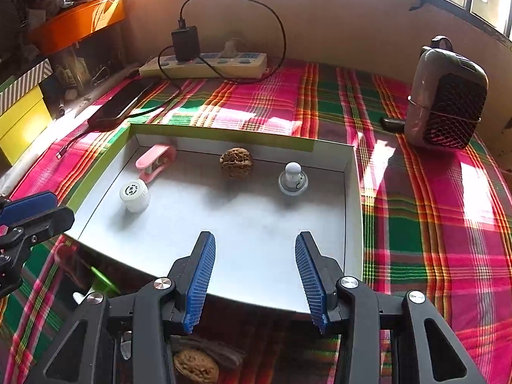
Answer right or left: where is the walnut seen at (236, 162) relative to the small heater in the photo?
left

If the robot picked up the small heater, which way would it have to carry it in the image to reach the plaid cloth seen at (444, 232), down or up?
down

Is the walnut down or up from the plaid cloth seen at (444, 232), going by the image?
up

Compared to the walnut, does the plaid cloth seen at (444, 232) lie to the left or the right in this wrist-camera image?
right

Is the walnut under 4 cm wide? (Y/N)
Y

